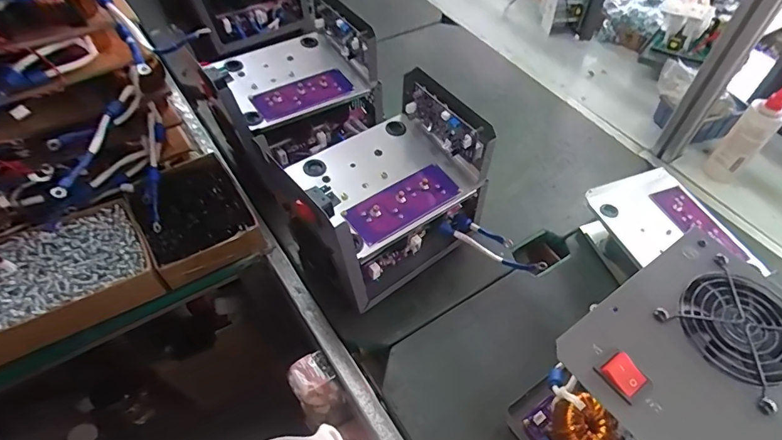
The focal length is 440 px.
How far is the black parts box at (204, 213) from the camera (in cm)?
61.0
